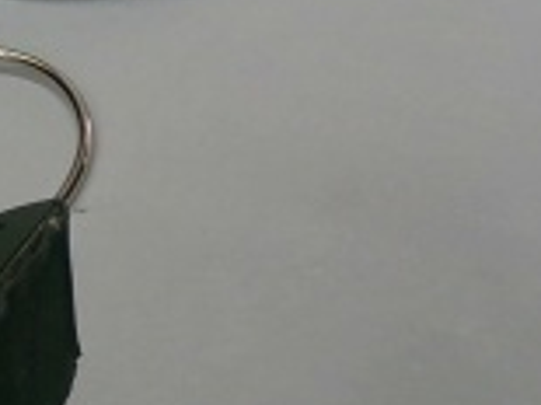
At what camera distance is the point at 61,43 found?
0.750 feet

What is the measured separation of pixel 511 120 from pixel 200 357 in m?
0.10

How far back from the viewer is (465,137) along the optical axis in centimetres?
19.0

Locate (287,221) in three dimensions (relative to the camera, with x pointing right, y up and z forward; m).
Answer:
(0.004, -0.005, 0.179)

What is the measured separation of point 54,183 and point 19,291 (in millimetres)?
119

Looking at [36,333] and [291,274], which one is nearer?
[36,333]

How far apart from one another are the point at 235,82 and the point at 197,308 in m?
0.07

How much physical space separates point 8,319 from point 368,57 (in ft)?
0.51

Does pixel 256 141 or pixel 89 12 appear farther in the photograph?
pixel 89 12

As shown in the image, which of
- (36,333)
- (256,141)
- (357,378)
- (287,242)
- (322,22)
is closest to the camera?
(36,333)

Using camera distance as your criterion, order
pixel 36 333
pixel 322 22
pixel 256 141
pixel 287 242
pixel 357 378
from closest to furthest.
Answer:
pixel 36 333 < pixel 357 378 < pixel 287 242 < pixel 256 141 < pixel 322 22

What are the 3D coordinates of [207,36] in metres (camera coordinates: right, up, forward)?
(-0.019, 0.049, 0.224)

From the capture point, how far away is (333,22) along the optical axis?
223 millimetres

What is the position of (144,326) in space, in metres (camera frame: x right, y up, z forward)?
(-0.027, -0.027, 0.165)

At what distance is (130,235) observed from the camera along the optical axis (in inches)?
7.13

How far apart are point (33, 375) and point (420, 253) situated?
10.7 cm

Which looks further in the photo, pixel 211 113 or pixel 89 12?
pixel 89 12

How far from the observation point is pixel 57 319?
0.292 ft

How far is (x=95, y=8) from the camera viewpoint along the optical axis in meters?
0.24

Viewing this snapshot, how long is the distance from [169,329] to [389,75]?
0.09 m

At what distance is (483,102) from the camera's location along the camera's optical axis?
198mm

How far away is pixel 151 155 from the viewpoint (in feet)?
0.65

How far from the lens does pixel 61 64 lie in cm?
22.3
